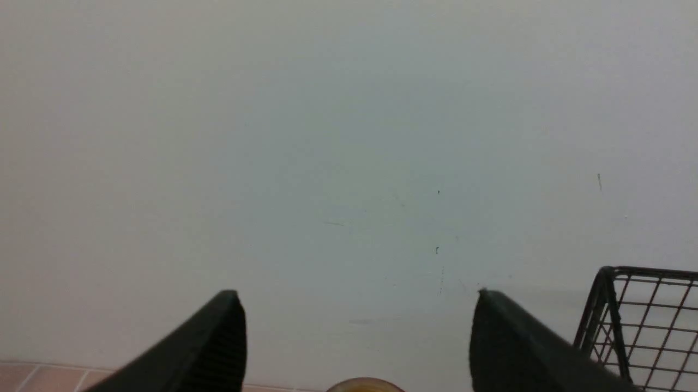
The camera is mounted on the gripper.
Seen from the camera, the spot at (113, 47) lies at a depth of 32 centimetres.
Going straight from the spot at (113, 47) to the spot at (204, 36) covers 6 centimetres.
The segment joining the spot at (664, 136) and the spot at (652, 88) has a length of 3 centimetres.
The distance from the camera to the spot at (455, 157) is 33 centimetres.
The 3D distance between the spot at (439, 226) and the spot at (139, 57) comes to 23 centimetres.
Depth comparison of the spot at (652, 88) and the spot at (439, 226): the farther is the spot at (439, 226).
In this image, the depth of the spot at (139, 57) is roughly 32 centimetres.
